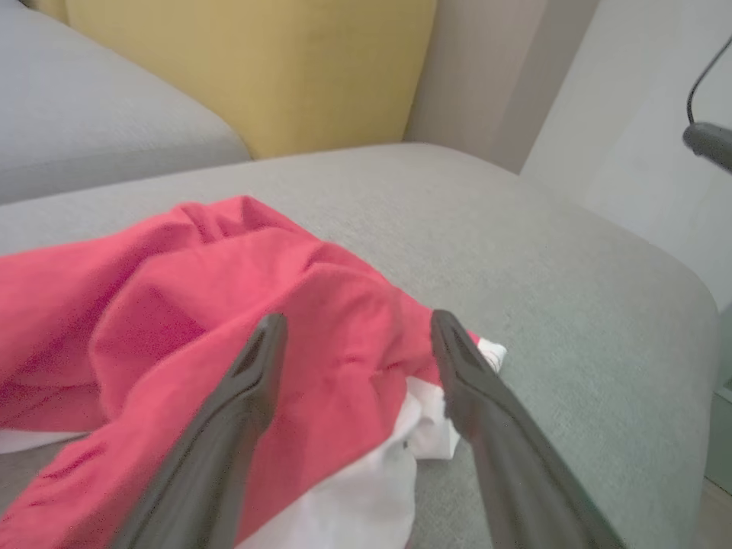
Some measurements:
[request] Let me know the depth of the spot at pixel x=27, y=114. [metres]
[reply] 0.434m.
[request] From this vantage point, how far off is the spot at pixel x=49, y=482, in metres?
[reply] 0.091m.
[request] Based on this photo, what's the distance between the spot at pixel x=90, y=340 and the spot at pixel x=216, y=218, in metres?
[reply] 0.066m.
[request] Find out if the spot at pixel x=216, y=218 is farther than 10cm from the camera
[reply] Yep.
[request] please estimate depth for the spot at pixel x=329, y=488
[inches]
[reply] 4.5in.
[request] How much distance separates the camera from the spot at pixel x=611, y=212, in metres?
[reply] 0.817m.
